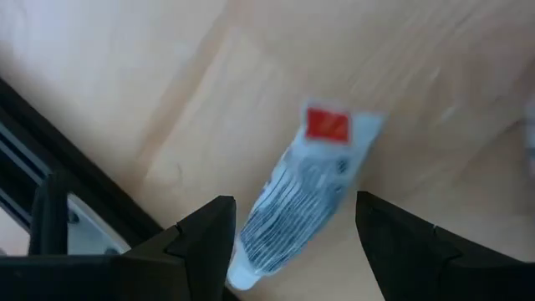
required vertical fingertip shift to the toothpaste tube seen at <318, 165>, wrist frame: 1.4 cm up
the toothpaste tube seen at <318, 165> distance to camera: 10.7 cm
left/right shift for the toothpaste tube seen at <318, 165>: 0.9 cm to the right
